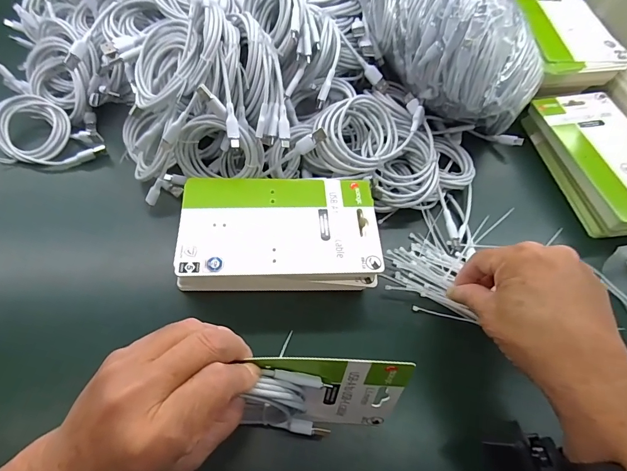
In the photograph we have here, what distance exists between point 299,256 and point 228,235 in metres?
0.067

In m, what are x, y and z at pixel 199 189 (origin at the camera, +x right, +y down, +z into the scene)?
(-0.109, -0.044, 0.364)

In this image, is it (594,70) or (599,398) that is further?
(594,70)

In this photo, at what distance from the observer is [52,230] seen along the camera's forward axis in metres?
0.465

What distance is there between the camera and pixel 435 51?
1.248 feet

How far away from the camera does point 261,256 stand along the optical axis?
339mm

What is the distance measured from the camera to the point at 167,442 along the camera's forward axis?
0.181 meters

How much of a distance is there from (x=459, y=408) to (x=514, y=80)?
32.8 cm

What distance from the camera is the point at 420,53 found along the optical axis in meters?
0.396

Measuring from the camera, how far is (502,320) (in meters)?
0.293

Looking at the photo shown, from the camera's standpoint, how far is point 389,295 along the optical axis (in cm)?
39.1

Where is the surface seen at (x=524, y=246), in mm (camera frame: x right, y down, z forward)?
(152, 8, 299)

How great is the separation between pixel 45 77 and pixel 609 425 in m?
0.607

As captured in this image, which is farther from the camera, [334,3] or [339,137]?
[334,3]

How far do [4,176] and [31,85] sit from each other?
0.385 feet

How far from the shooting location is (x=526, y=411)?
0.365 meters

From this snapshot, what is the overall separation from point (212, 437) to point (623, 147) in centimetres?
52.2

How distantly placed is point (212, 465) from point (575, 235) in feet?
1.442

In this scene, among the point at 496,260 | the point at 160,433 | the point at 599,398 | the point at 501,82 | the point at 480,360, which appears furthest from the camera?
the point at 501,82

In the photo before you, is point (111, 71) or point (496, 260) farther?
point (111, 71)

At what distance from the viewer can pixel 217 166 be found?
1.391 ft

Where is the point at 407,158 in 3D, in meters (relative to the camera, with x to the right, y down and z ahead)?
(0.104, -0.087, 0.452)

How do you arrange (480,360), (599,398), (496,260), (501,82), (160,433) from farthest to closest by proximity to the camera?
1. (501,82)
2. (480,360)
3. (496,260)
4. (599,398)
5. (160,433)
